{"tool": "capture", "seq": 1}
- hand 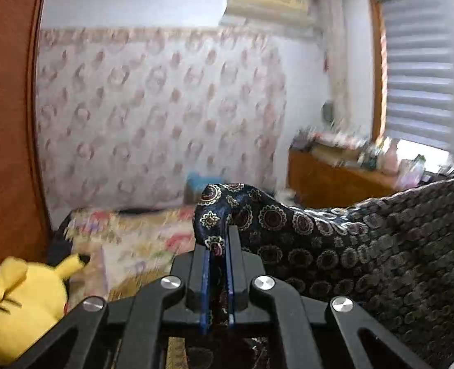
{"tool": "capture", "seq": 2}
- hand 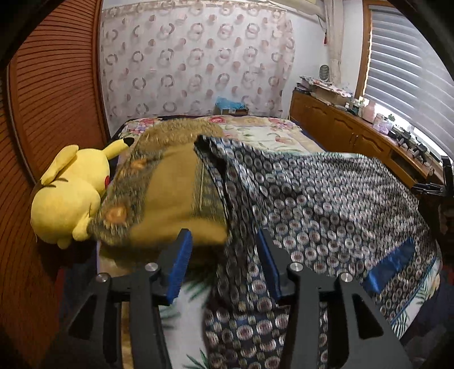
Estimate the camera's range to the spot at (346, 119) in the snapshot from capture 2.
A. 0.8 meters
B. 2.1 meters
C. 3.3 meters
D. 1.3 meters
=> D. 1.3 meters
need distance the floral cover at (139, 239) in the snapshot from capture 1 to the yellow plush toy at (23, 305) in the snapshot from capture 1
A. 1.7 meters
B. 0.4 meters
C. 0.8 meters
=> C. 0.8 meters
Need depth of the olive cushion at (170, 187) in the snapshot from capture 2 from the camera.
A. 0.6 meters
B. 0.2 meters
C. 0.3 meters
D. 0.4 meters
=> B. 0.2 meters
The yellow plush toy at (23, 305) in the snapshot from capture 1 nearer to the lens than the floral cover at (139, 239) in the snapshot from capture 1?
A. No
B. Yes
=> B. Yes
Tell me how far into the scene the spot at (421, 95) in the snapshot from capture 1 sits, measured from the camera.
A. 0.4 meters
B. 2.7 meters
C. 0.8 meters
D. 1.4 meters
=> D. 1.4 meters
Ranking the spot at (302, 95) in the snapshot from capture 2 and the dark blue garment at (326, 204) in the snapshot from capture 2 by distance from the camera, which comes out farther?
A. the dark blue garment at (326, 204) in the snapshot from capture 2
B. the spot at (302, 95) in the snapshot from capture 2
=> B. the spot at (302, 95) in the snapshot from capture 2
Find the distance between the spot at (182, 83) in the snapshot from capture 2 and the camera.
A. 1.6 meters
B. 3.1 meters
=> A. 1.6 meters
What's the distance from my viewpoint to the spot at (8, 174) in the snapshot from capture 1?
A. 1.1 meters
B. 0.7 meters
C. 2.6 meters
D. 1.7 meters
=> B. 0.7 meters
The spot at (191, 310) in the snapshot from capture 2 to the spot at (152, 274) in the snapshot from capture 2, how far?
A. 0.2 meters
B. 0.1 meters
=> B. 0.1 meters
